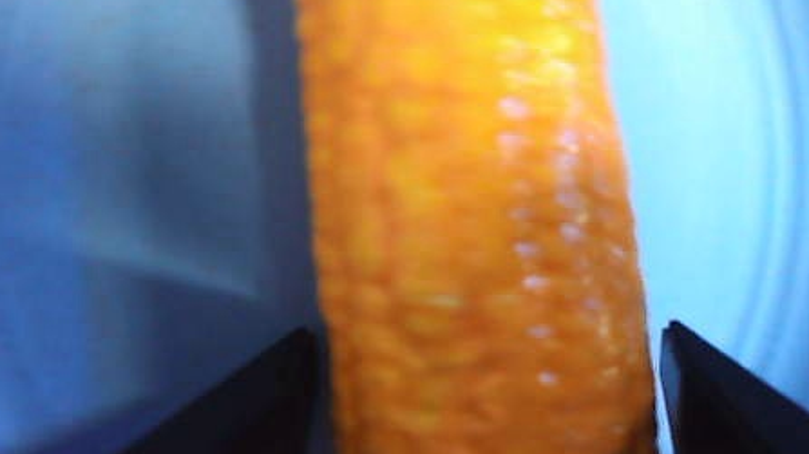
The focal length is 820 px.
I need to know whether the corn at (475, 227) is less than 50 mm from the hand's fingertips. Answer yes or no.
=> yes
